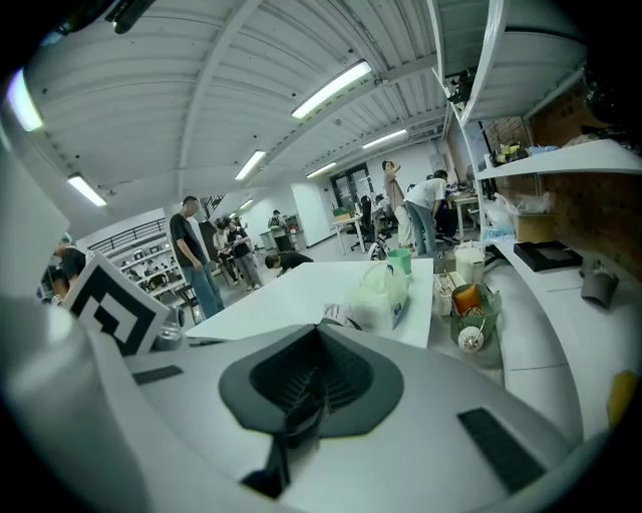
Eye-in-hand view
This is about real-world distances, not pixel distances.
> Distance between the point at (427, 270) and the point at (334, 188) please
About 5.36 meters, straight-line.
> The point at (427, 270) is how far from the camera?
Roughly 0.37 meters from the viewpoint.
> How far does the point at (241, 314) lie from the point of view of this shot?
0.43 meters, roughly.
